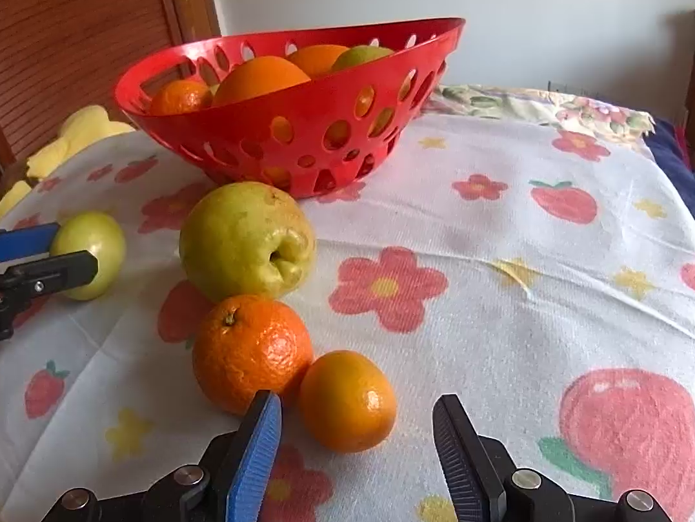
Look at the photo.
Prompt: Which of the small orange seen at (348, 401) or the small green apple seen at (99, 241) would a ball rolled straight from the camera at constant speed take longer to hit, if aimed at each in turn?
Response: The small green apple

Prompt: If a pointer landed on the small green apple seen at (99, 241) when it was meant for the yellow-green pear seen at (246, 241), which direction would correct it, left or right?
Response: Right

Prompt: If the image is given a quarter turn clockwise, would the small green apple seen at (99, 241) end up above or below the small orange seen at (348, 401)?
Response: Above

